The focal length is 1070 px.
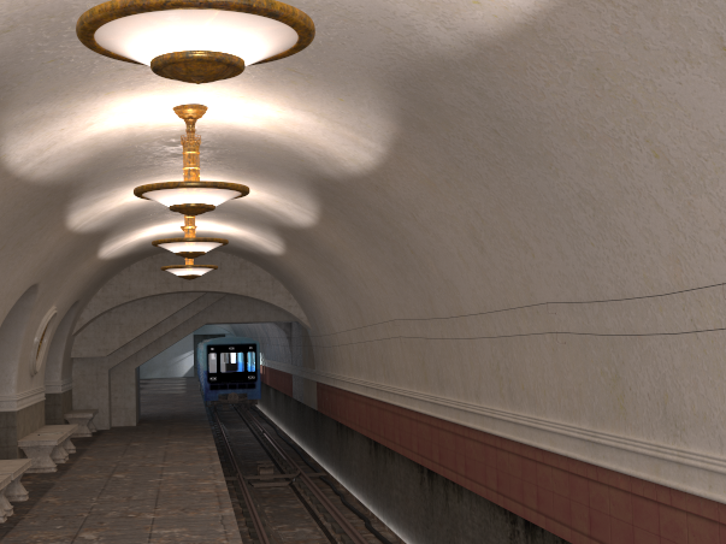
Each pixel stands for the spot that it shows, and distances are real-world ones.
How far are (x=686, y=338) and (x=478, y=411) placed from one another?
4.84 meters

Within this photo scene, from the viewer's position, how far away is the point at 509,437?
9817mm

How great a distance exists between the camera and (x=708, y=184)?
5.26 metres

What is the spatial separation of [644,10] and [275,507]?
16.3 meters

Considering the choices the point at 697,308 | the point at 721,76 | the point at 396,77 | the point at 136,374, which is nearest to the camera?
the point at 721,76

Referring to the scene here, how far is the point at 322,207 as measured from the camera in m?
13.1

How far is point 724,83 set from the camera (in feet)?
15.1

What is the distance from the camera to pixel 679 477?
6.50m

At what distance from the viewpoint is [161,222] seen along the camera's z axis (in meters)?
17.6

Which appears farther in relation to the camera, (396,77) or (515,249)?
(515,249)

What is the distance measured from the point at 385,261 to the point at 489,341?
298 centimetres

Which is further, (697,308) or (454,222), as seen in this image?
(454,222)

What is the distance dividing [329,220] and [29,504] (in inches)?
203

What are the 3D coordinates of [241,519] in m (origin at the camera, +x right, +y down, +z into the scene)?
(-2.03, 4.13, 17.80)

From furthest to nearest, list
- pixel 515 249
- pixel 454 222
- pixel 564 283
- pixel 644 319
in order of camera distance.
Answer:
1. pixel 454 222
2. pixel 515 249
3. pixel 564 283
4. pixel 644 319

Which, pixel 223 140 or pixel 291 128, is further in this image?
pixel 223 140

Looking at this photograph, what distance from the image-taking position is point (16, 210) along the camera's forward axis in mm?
10645

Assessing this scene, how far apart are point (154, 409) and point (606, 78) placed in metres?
27.5

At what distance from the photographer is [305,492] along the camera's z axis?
20.4 m

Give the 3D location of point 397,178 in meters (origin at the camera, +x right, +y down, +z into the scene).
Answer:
(0.31, -0.84, 9.66)

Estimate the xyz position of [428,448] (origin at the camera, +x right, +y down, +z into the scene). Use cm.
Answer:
(81, 220, 1333)

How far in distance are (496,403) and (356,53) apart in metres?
4.43

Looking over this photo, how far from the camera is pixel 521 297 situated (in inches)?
347
